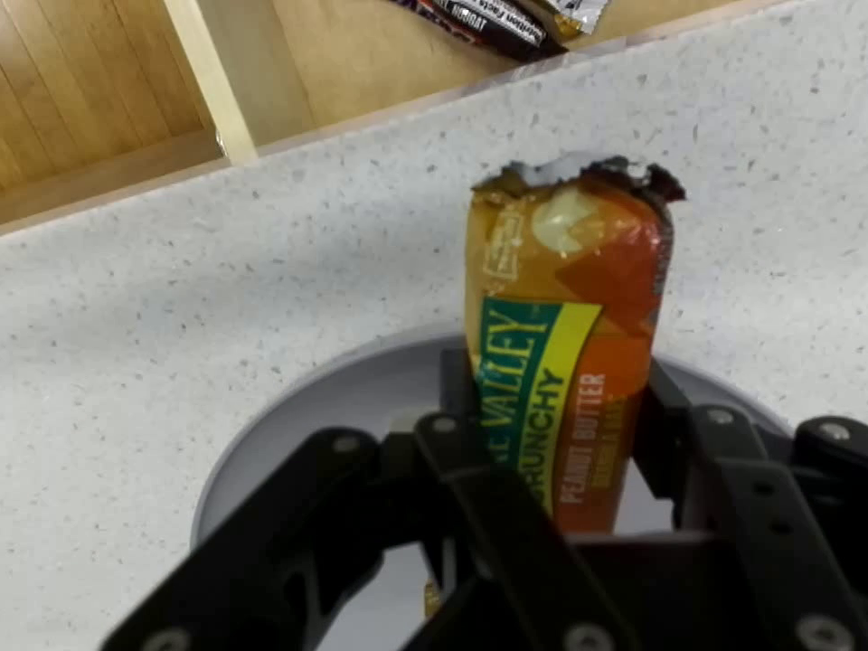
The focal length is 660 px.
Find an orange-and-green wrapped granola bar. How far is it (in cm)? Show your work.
Pixel: (567, 306)
Edges: (464, 319), (651, 357)
Size in pixels = sqrt((651 - 464)**2 + (357 - 319)**2) = 191 px
Real size ~ 4.0 cm
Depth = focal length * real size / size in pixels = 660 * 4.0 / 191 = 13.8 cm
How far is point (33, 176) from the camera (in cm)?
115.6
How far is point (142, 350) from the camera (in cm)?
24.9
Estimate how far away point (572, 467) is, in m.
0.148
